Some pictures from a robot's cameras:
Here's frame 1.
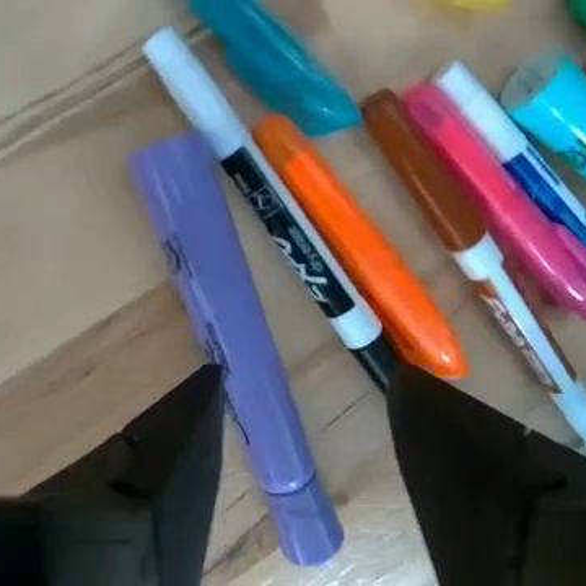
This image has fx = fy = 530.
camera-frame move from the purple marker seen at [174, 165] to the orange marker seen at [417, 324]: 2.3 inches to the right, 1.4 inches down and 1.0 inches forward
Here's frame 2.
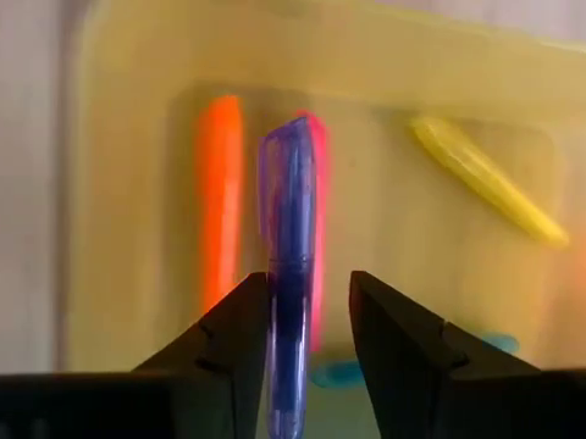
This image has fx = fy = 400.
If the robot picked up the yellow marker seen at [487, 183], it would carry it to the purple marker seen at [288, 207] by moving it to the left in the frame.
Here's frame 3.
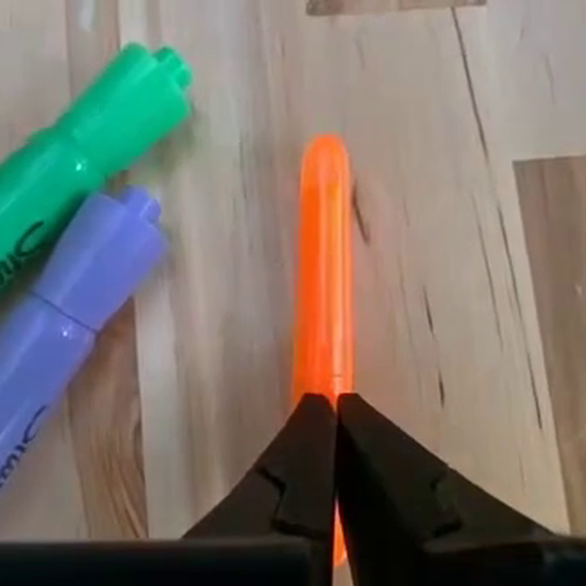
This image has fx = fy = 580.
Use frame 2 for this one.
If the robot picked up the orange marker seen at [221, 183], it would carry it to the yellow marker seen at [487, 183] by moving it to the right in the frame.
